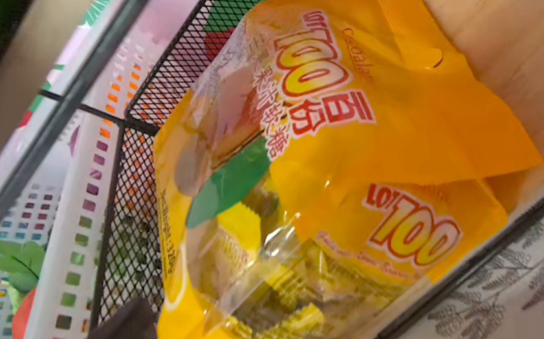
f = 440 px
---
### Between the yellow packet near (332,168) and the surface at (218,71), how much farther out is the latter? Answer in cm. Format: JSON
{"estimate_cm": 8.0}

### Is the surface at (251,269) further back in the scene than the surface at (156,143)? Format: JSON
{"estimate": false}

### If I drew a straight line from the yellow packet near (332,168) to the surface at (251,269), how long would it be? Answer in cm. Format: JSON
{"estimate_cm": 4.6}

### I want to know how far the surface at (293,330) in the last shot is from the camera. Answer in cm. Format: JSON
{"estimate_cm": 16.9}

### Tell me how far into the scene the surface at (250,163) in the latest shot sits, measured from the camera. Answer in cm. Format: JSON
{"estimate_cm": 16.5}

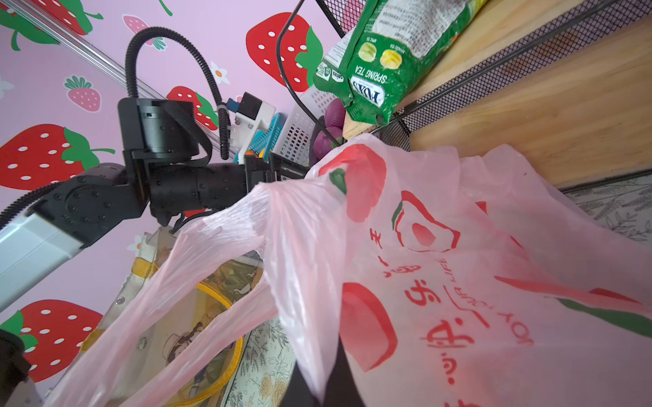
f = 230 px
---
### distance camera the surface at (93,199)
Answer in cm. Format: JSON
{"estimate_cm": 22.5}

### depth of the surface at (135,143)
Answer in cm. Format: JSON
{"estimate_cm": 23.8}

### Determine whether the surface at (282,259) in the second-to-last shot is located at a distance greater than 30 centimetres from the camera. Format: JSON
{"estimate": false}

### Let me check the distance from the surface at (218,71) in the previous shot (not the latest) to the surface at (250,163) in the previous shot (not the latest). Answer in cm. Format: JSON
{"estimate_cm": 6.8}

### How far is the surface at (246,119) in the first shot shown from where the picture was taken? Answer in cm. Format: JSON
{"estimate_cm": 17.8}

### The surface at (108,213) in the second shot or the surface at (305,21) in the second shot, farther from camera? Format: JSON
{"estimate": "surface at (305,21) in the second shot"}

